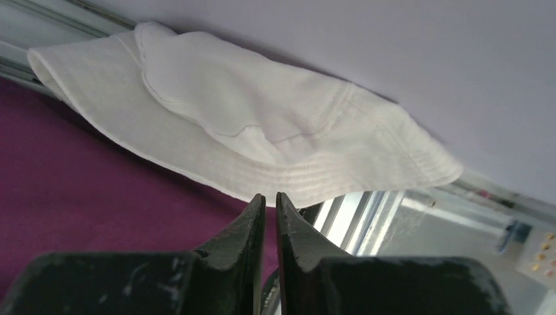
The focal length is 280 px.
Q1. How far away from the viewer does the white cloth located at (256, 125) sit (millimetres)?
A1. Around 173 mm.

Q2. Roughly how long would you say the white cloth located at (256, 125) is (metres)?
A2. Around 0.279 m.

